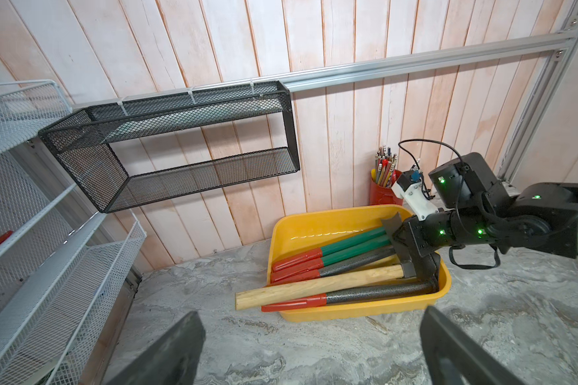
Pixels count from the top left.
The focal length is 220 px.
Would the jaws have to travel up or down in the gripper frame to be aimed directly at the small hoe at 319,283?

down

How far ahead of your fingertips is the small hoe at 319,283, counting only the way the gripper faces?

228 mm

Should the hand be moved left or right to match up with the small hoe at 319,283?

right

